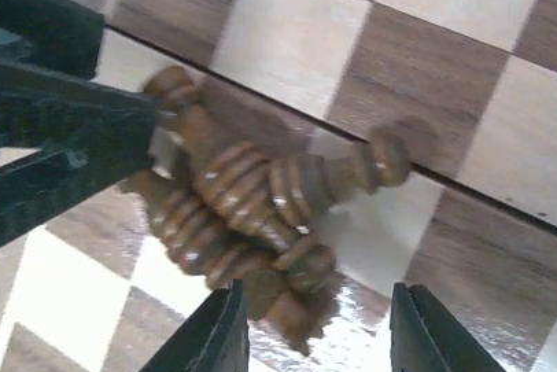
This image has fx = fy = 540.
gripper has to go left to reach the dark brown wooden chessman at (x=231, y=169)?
yes
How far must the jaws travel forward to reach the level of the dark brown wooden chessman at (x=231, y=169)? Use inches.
1.0 inches in the pointing direction.
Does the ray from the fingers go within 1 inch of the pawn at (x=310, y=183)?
yes
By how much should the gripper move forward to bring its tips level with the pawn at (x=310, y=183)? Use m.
It's 0.021 metres.
